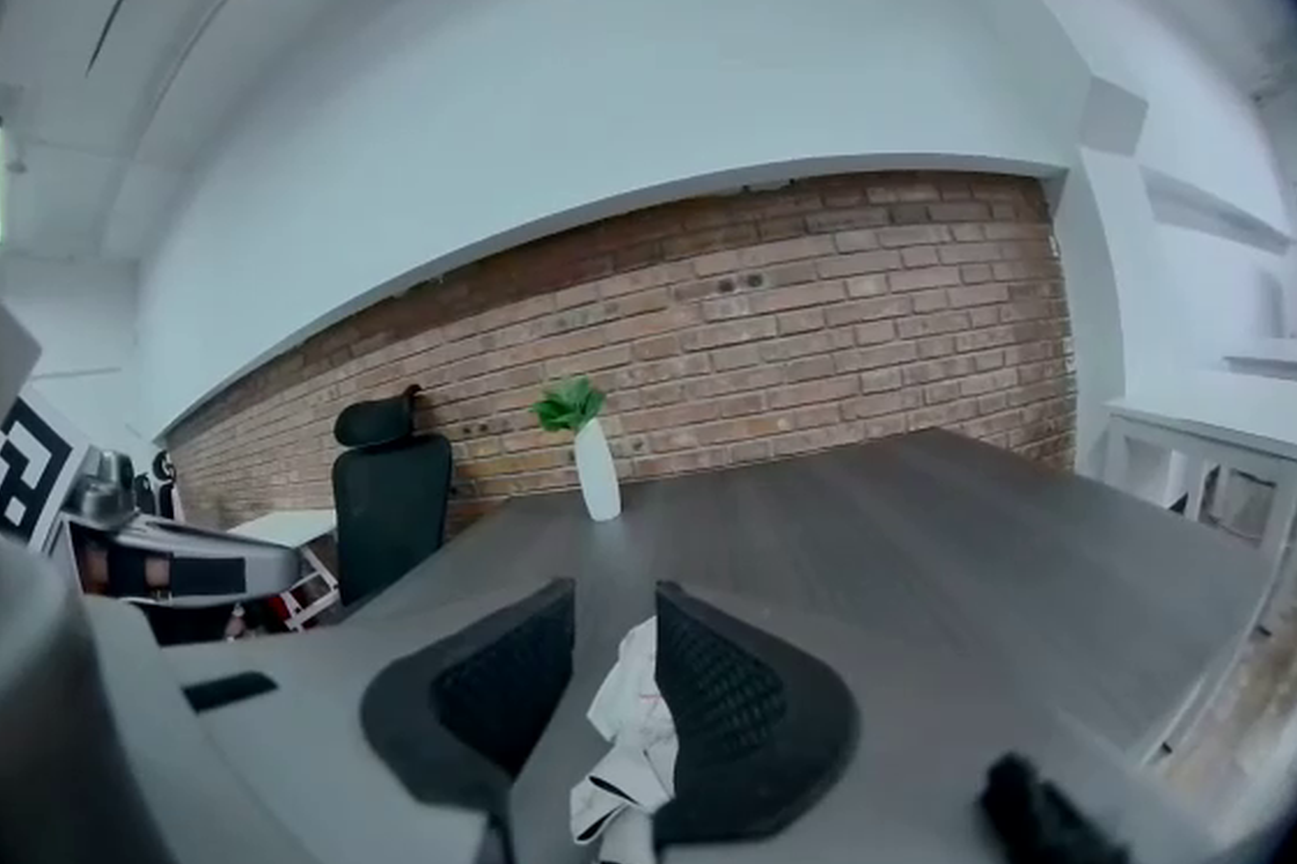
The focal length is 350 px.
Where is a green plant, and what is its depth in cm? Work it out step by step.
Position in the image: (573, 401)
Endpoints: (544, 429), (589, 384)
Size in pixels = sqrt((589 - 544)^2 + (429 - 384)^2) = 64 px
Actual size ≈ 12.3 cm
Distance from the camera = focal length * actual size / size in pixels = 350 * 12.3 / 64 = 67.3 cm
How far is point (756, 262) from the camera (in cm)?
78.6
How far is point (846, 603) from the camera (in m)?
0.312
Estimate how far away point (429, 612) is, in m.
0.452
